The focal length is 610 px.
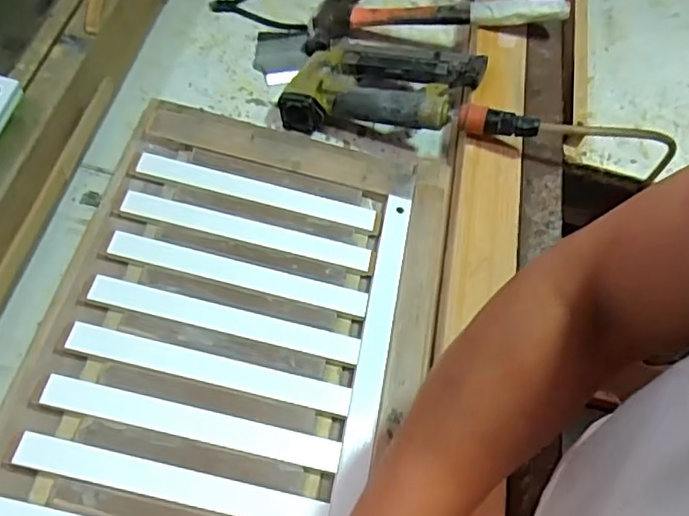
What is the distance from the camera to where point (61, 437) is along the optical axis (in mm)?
438

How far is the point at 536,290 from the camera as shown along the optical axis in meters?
0.335

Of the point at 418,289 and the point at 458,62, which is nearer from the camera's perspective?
the point at 418,289

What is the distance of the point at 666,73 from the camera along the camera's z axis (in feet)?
2.848

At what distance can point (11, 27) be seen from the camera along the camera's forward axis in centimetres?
61.6

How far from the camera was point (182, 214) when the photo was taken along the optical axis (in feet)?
1.825

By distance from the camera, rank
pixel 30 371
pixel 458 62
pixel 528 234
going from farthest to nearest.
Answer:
pixel 458 62, pixel 528 234, pixel 30 371

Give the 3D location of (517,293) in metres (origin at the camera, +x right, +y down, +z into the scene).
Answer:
(0.097, 0.020, 0.344)

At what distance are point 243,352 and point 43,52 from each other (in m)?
0.328

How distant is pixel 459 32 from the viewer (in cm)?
79.2

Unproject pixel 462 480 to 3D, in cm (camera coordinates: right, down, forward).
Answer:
(6.7, 12.7, 34.3)

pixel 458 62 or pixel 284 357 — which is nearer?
pixel 284 357

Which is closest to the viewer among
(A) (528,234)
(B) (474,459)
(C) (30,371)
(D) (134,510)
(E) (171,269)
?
(B) (474,459)

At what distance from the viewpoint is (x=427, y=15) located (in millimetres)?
734

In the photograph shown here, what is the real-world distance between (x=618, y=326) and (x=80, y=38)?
0.522 metres

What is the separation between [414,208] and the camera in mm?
601

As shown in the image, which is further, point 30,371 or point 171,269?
point 171,269

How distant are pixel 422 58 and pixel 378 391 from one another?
38.3 centimetres

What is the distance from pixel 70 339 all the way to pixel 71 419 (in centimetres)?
6.5

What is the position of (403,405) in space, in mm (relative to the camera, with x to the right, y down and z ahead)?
(47, 119, 488)

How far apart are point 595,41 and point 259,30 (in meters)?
0.461

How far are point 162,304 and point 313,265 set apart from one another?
137 millimetres

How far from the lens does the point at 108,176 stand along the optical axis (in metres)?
0.605
